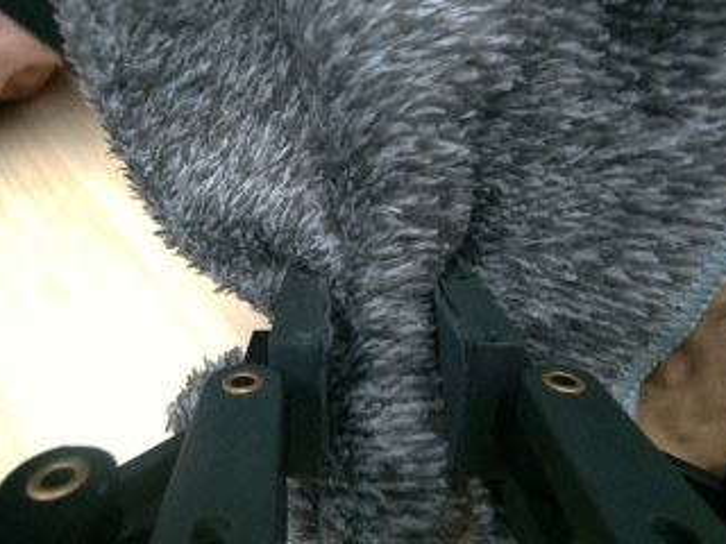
Operator: Of the point at (225,73) and the point at (443,35), which is a longer way from the camera?
Robot: the point at (225,73)
Operator: Which of the grey fleece at (488,148) and the point at (234,515) is the camera farther from?
Robot: the grey fleece at (488,148)
Operator: distance camera the point at (475,413)
Roughly is fine.
Robot: 8 centimeters
Operator: Is the point at (100,241) more remote from the camera than the point at (466,134)?
Robot: yes
Operator: distance camera the point at (348,216)
Roughly is fine.
Robot: 10 centimeters
Operator: Find the distance between the point at (466,134) and the point at (475,413). Roughly is fine.
Robot: 5 centimeters
